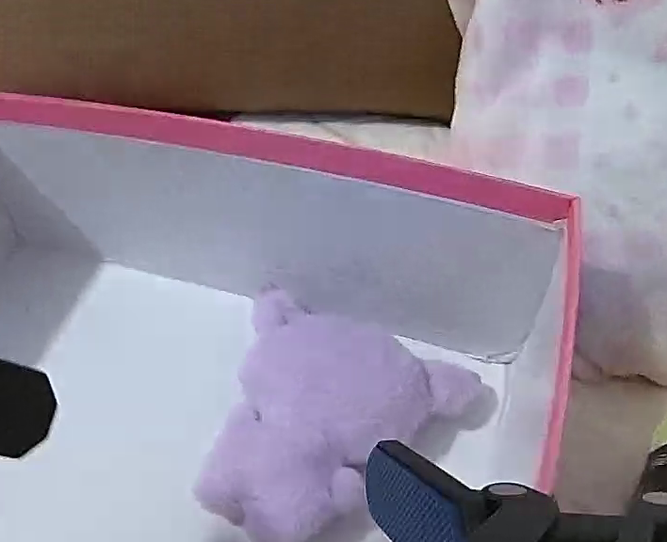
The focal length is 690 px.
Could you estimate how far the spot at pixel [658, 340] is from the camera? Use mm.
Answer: Depth: 290 mm.
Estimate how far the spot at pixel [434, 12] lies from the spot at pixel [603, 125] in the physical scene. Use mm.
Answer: approx 116 mm
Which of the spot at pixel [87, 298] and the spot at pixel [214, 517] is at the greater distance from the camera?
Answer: The spot at pixel [87, 298], by depth.
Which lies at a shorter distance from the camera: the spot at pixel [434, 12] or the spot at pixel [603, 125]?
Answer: The spot at pixel [603, 125] is closest.
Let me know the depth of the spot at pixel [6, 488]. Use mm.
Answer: It's about 274 mm away.
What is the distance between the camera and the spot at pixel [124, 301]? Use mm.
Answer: It's 339 mm away.
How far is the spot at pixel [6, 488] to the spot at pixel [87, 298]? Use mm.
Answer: Around 108 mm.
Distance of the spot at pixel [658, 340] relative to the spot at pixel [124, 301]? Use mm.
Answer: Best guess: 256 mm.
